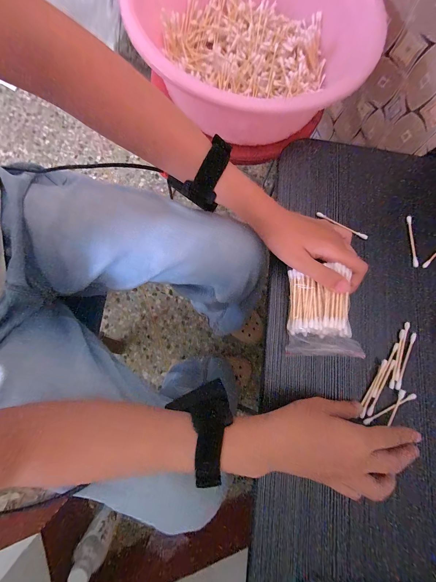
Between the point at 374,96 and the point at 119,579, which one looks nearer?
the point at 374,96

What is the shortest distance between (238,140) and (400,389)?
1.276 ft

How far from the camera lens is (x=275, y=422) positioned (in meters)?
0.203

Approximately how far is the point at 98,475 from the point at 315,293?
0.260m

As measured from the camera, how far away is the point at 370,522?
25.3cm

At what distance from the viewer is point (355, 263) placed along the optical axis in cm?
23.7

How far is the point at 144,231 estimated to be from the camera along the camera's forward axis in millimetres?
295

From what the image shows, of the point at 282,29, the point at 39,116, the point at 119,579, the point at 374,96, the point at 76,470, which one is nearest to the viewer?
the point at 76,470

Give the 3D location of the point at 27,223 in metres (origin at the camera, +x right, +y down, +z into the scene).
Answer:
(-0.250, -0.088, 0.305)

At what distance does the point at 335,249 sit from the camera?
23.5 centimetres

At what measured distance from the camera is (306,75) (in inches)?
15.13

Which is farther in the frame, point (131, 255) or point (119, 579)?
point (119, 579)

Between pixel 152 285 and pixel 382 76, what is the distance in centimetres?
68.0

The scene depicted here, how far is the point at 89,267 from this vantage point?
31.3 cm

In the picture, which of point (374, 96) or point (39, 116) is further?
point (39, 116)

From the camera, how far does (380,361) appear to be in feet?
0.877

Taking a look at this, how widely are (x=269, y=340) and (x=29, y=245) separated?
13.26 inches

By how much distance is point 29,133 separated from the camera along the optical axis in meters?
0.828

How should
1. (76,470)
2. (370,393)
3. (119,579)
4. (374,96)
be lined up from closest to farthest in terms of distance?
(76,470) → (370,393) → (374,96) → (119,579)

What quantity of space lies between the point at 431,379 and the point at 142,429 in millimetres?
318

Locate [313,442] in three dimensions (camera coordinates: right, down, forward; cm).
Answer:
(8.0, 12.6, 19.4)

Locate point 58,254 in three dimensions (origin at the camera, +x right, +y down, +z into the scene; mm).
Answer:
(-211, -49, 309)

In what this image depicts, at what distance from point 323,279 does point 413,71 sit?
1.247ft
